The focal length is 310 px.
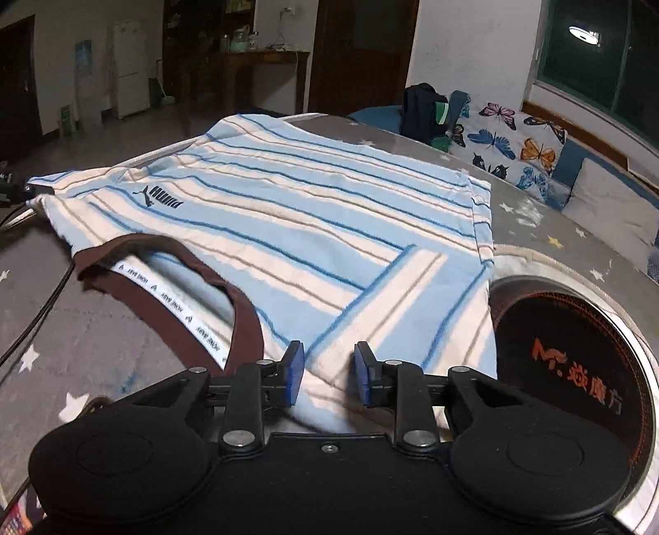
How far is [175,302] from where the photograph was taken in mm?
181

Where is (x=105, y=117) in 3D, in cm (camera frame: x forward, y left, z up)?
(321.1, 332.7, 232.3)

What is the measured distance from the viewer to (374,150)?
1.440 ft

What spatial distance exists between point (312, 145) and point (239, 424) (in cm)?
43.6

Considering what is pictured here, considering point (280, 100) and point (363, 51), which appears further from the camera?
point (280, 100)

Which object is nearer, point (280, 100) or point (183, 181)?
point (183, 181)

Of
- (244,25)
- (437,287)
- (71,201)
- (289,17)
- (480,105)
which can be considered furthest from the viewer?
(244,25)

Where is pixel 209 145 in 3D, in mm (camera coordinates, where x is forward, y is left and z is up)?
(401, 177, 189)

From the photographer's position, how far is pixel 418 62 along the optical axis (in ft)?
5.476

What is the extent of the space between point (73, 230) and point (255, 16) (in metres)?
3.198

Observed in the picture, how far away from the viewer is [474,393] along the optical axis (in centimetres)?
7.2

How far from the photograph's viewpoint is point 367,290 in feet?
0.678

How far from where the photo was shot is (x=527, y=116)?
1.248 metres

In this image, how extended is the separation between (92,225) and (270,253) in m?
0.194

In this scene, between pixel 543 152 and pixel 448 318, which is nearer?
pixel 448 318

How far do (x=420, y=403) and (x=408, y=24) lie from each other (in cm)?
232.3

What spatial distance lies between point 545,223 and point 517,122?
53.90 inches

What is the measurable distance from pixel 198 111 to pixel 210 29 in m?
1.515

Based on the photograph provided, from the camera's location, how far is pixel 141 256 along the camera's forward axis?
0.202m

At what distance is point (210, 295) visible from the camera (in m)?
0.185

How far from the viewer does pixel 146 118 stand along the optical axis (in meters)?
3.166

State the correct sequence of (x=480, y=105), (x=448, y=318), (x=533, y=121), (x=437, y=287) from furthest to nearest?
(x=480, y=105) > (x=533, y=121) > (x=437, y=287) > (x=448, y=318)

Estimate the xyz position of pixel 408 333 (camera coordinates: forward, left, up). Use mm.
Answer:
(181, -48, -36)
